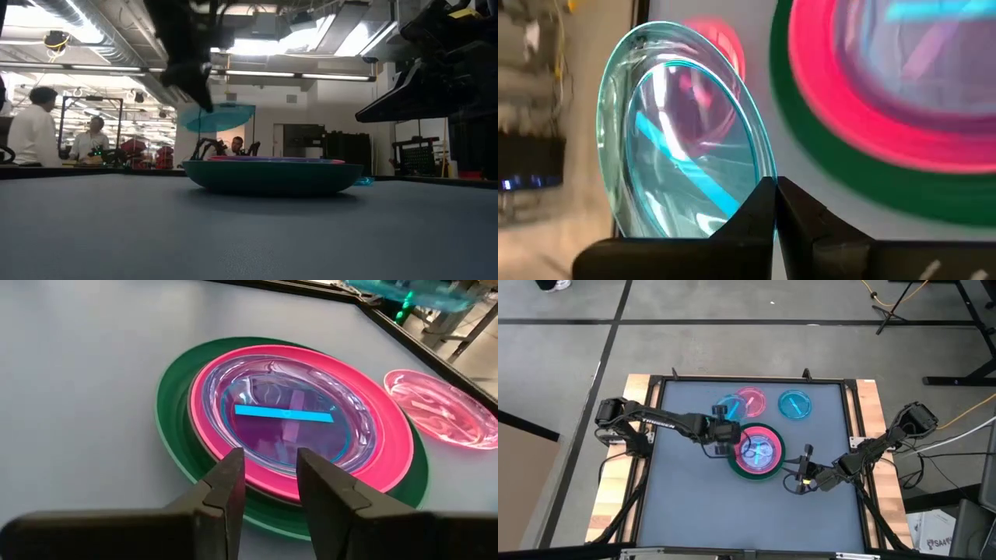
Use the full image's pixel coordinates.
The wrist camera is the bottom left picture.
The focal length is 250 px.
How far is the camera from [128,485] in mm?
182

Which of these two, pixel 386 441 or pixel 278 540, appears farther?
pixel 386 441

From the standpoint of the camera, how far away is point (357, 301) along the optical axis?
63.5 cm

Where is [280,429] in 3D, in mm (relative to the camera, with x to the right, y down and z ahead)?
(26, 8, 220)

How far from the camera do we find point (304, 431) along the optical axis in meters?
0.225

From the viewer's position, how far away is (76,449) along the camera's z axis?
0.636 ft

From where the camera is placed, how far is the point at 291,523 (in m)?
0.154

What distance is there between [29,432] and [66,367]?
0.290 feet

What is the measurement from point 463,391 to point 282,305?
14.14 inches

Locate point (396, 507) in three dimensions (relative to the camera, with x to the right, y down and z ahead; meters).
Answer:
(0.035, 0.021, 0.061)

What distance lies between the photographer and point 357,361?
41.0 cm

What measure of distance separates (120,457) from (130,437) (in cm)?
2.1

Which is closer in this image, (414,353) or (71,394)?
(71,394)

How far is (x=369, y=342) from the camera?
0.486 m

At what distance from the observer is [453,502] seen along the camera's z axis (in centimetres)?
24.0

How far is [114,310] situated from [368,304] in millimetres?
553

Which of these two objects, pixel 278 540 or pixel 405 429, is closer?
pixel 278 540
